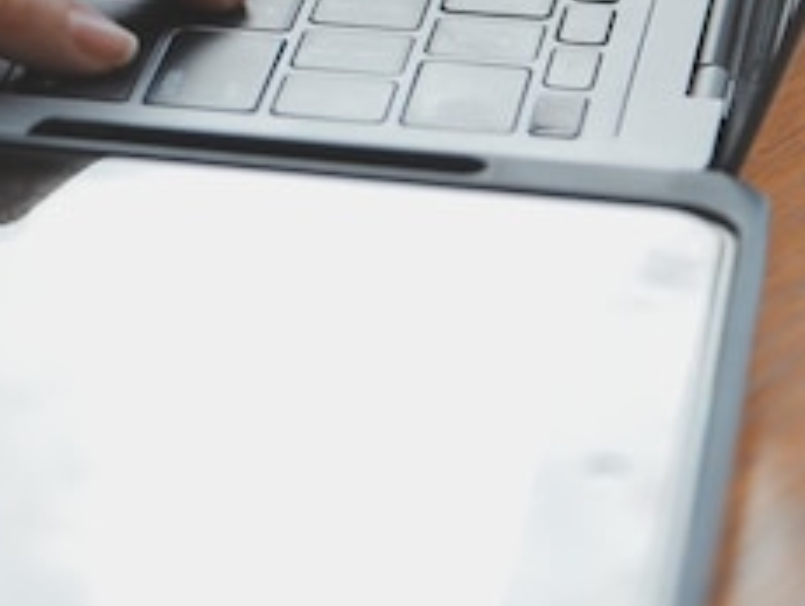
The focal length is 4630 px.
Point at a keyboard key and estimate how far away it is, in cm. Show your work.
Pixel: (215, 71)
Endpoints: (152, 85), (274, 61)
Span in pixels = √((274 − 152)² + (85 − 61)²) = 124 px
Physical span ≈ 1.8 cm
Depth = focal length × physical span / span in pixels = 4630 × 1.8 / 124 = 67.2 cm
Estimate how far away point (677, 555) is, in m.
0.566
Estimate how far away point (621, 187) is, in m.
0.634
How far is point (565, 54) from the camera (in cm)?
67.3
